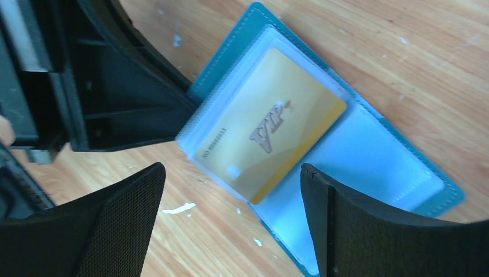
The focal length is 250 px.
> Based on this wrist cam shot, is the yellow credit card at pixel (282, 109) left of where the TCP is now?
No.
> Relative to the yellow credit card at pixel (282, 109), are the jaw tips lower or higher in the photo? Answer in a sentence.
The jaw tips are lower in the photo.
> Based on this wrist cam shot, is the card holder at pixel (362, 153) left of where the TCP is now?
No.
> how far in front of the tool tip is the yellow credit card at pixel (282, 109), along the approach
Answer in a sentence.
The yellow credit card at pixel (282, 109) lies ahead of the gripper tips, along the gripper axis, by 0.9 in.
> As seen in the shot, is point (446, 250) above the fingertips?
No.
